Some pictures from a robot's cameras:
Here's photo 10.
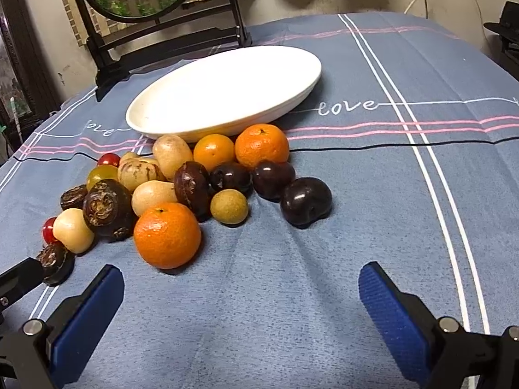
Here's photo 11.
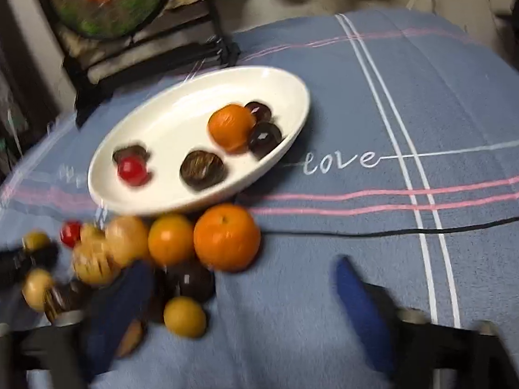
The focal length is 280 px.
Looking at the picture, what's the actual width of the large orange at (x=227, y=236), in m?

about 0.045 m

